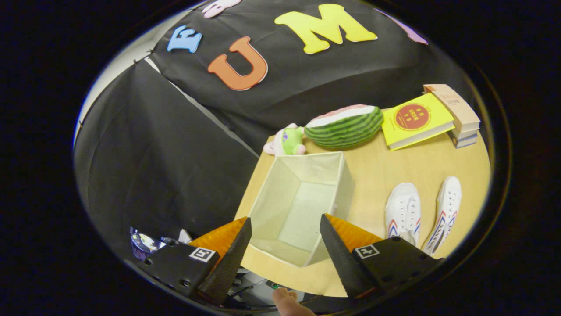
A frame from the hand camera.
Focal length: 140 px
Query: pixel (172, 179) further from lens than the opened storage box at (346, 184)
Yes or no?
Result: Yes
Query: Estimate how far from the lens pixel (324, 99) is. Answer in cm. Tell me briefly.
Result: 58.6 centimeters or so.
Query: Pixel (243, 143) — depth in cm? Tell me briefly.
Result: Maybe 105.1 centimeters.
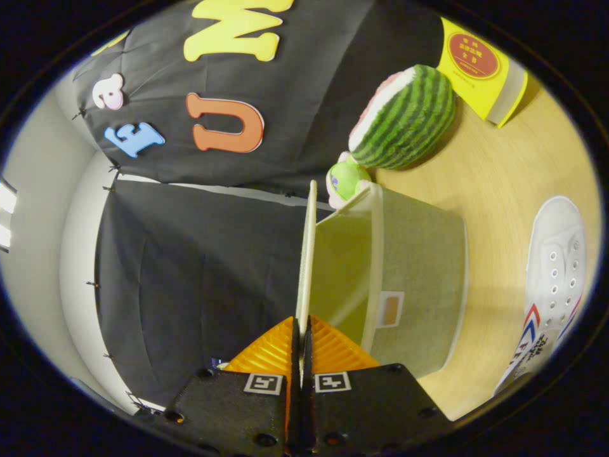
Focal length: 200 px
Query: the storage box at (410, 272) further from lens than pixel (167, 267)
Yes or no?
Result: No
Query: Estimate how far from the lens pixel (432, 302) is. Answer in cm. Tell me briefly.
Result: 18.7 centimeters or so.
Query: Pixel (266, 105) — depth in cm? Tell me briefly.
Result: Maybe 50.2 centimeters.
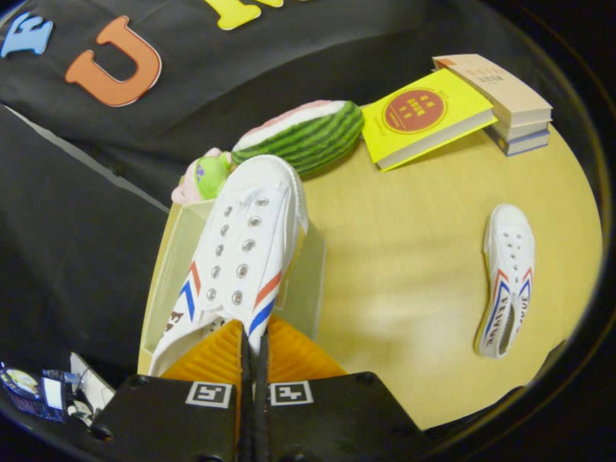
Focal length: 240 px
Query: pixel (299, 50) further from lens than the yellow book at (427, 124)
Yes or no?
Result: Yes
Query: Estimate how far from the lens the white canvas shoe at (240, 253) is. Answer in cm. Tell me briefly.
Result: 14.4 centimeters or so.
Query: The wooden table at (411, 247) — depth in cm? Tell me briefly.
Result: Maybe 35.7 centimeters.
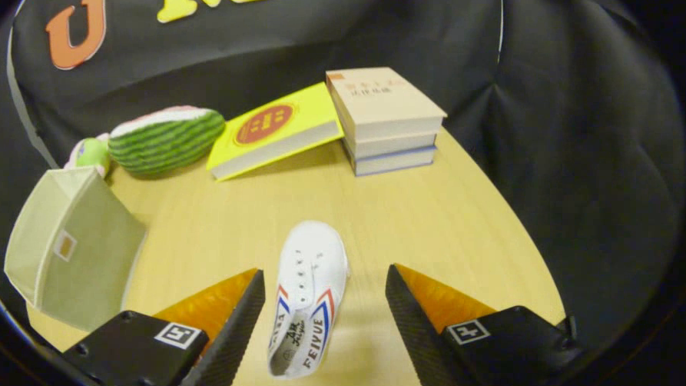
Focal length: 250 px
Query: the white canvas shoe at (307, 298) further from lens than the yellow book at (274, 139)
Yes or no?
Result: No
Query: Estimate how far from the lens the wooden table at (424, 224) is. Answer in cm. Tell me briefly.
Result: 38.3 centimeters or so.
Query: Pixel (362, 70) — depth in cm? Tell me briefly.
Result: Maybe 54.2 centimeters.
